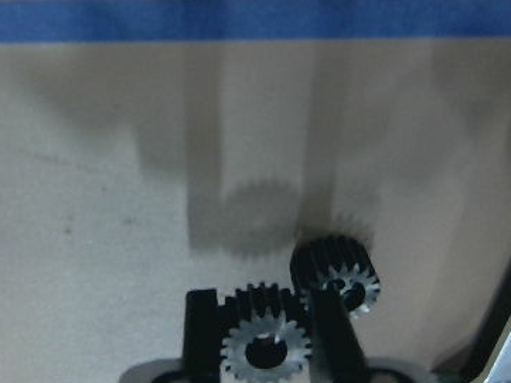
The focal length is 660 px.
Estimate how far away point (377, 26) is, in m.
0.142
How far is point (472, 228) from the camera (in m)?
0.175
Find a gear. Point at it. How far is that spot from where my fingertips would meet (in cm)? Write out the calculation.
Where the fingertips would meet: at (262, 330), depth ~ 16.0 cm
Gear: at (336, 262), depth ~ 16.6 cm
Ahead = object depth - fingertip depth = 16.6 - 16.0 = 0.6 cm
Right of the fingertips ~ 1.9 cm
Down from the fingertips ~ -1.5 cm
Distance = sqrt(ahead**2 + right**2 + down**2) = sqrt(0.6**2 + 1.9**2 + (-1.5)**2) = 2.5 cm
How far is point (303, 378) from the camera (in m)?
0.116
